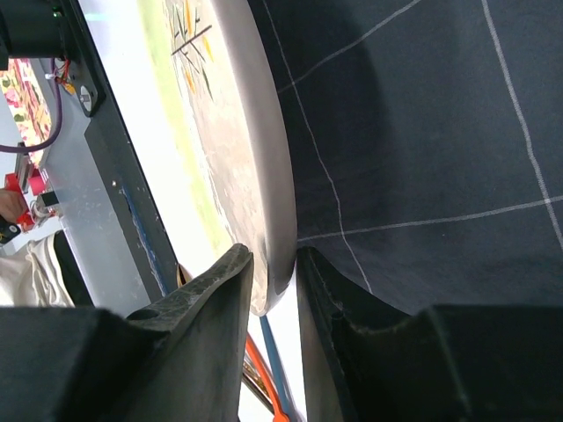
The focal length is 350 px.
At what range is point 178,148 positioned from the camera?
30.7 centimetres

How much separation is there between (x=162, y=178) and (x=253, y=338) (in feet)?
0.59

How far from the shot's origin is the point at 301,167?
0.20 meters

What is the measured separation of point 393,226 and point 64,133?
57.1 centimetres

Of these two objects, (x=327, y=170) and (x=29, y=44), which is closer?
(x=327, y=170)

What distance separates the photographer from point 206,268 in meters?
0.34

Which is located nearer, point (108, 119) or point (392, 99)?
point (392, 99)

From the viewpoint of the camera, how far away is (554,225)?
0.403 ft

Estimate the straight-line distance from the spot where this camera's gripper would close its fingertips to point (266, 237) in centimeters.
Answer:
2.4

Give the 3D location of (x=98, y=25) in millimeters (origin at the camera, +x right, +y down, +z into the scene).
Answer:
(-186, -189, 351)

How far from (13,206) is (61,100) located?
60.8 cm

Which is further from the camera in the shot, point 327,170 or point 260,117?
point 327,170

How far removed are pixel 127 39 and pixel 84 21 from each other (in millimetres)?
105

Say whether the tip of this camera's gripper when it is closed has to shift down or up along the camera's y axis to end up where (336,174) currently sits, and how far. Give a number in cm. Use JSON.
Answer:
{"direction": "up", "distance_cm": 3.7}

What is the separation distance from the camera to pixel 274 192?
0.12 metres

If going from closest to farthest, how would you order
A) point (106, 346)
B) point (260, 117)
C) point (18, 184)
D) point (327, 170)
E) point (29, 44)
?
point (106, 346) < point (260, 117) < point (327, 170) < point (29, 44) < point (18, 184)

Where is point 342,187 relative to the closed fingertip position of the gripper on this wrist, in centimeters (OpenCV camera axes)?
(3.7, -3.0, 3.9)

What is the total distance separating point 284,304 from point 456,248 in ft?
0.48

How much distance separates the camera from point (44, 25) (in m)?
0.37

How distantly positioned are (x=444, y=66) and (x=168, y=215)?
304 millimetres

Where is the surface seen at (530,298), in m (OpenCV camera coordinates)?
(0.100, 0.036, 0.136)

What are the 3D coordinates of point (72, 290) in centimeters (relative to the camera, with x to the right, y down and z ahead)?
(-61.4, 24.4, 101.6)

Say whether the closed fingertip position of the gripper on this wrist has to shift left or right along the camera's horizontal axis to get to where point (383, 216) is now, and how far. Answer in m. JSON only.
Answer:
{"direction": "right", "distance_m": 0.055}

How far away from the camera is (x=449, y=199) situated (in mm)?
147

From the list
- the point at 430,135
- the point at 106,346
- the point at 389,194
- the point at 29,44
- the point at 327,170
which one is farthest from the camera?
the point at 29,44

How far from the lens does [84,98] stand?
0.41 meters

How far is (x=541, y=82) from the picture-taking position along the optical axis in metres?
0.11
